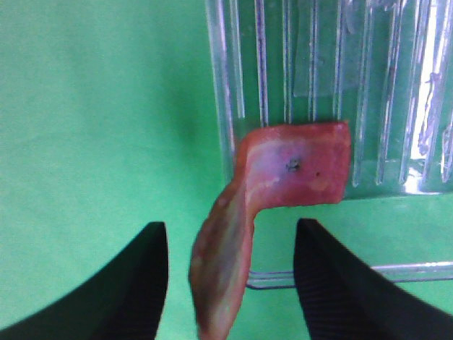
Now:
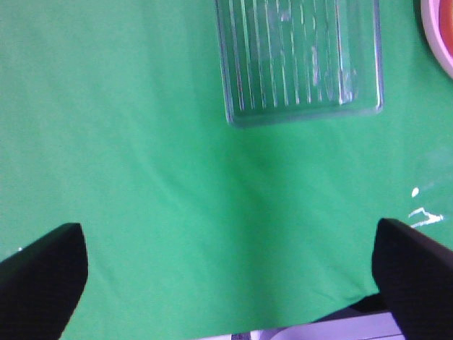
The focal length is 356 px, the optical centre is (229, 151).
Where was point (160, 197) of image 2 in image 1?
hidden
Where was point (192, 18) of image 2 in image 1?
[169, 10]
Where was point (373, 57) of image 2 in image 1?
out of view
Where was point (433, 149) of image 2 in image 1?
out of view
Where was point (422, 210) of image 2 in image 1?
out of view
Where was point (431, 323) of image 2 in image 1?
on the gripper
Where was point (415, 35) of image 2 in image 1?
out of view
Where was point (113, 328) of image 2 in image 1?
out of view
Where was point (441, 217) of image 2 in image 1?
out of view
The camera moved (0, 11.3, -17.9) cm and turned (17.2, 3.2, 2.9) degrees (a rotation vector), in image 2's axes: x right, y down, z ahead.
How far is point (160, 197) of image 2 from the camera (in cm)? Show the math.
In image 1: hidden, so can't triangulate
Depth ≈ 35.2 cm
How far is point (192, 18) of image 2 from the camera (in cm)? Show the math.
In image 1: (169, 10)
Lens distortion: small
Corrected for the turn = (169, 10) rotated by (-17.2, -3.2, -2.9) degrees = (149, 126)
Parallax in y = 126 - 18 = 108 px
Pixels from centre = 126 - 151 = -25 px
Depth = (focal length × move down - pixels from centre × move ahead) / parallax = (356 × 11.3 - (-25) × (-17.9)) / 108 = (4022.8 - 447.5) / 108 = 3575.3 / 108 = 33.1 cm
